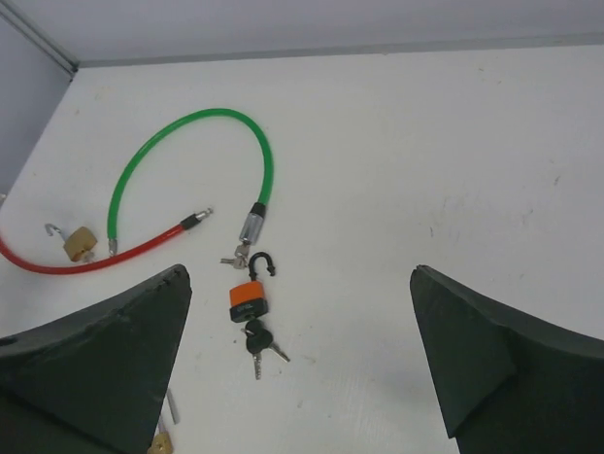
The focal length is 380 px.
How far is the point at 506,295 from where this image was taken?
39.9 centimetres

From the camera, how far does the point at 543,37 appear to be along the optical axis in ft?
1.665

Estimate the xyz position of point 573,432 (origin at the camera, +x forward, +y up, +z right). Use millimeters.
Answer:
(64, -35, 46)

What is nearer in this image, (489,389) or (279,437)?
(489,389)

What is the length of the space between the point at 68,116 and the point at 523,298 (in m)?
0.882

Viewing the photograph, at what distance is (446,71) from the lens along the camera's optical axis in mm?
534

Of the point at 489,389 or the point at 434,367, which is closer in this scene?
the point at 489,389

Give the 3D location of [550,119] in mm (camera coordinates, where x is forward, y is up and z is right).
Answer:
(458, 133, 305)

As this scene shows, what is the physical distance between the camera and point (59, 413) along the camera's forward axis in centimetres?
7.1

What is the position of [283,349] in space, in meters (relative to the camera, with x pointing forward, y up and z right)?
(0.453, -0.147, -0.023)

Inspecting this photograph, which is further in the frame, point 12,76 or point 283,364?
point 12,76

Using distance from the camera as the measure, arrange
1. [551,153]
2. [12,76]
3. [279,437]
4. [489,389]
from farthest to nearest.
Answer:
[12,76] > [551,153] > [279,437] > [489,389]

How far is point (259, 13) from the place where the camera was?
0.608 m

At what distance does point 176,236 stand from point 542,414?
1.820 ft

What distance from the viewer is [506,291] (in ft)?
1.314

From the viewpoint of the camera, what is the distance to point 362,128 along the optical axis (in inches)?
21.28

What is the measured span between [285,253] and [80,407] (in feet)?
1.395

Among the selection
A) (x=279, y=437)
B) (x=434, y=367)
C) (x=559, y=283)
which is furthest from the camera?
(x=279, y=437)

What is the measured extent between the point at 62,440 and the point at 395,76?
1.912 feet

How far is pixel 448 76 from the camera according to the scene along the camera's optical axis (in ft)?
1.737

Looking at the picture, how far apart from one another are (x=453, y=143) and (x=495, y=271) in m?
0.175

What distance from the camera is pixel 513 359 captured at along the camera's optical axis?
7.7 cm

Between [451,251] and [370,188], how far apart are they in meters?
0.131
